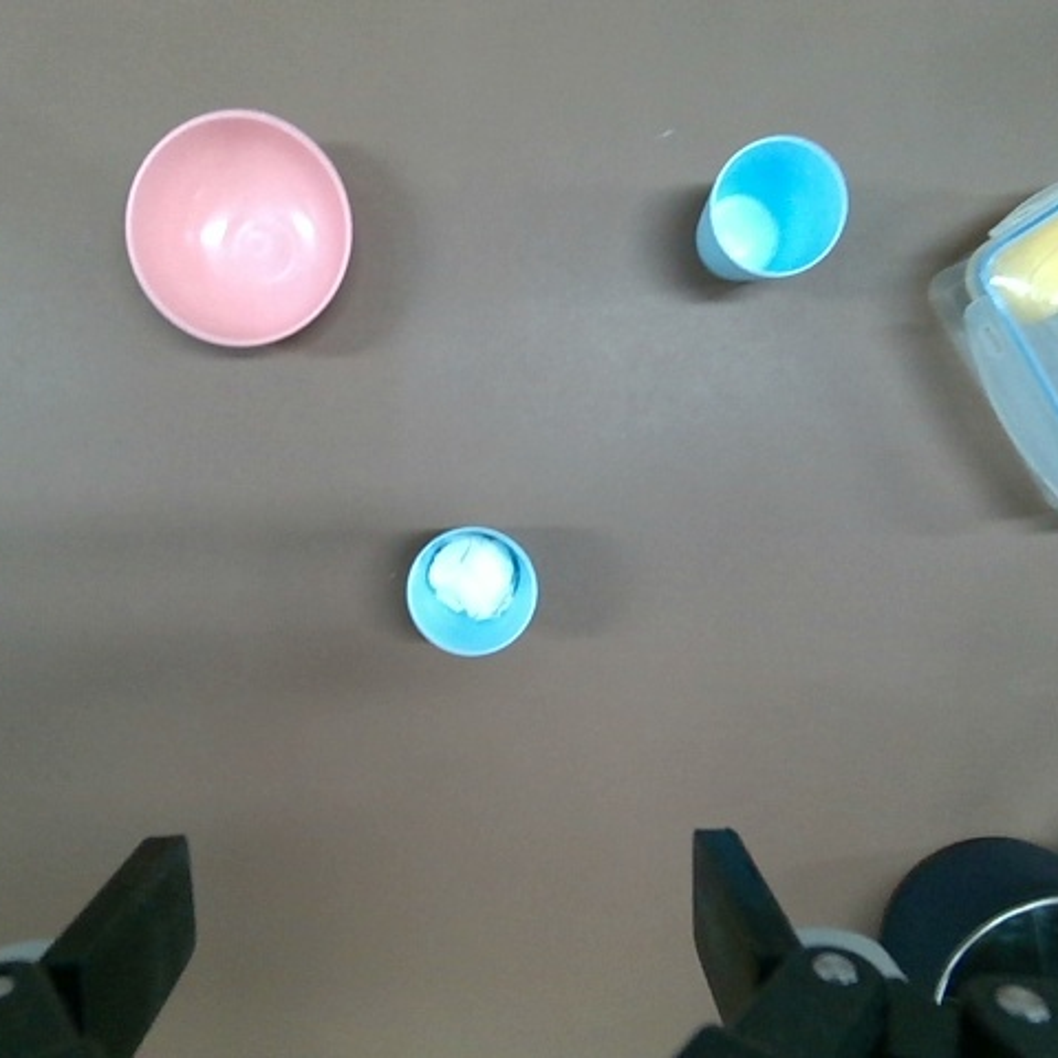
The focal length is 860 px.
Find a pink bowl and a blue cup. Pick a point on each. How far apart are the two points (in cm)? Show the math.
Pink bowl: pixel (239, 225), depth: about 53.9 cm
Blue cup: pixel (776, 203), depth: about 53.2 cm
Difference in the image plane: about 33.9 cm
Depth difference = 53.9 - 53.2 = 0.7 cm
Distance = sqrt(difference in the image plane^2 + depth difference^2) = sqrt(33.9^2 + 0.7^2) = 33.9 cm
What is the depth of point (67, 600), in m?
0.58
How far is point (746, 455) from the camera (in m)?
0.57
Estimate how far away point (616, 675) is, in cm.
59.4
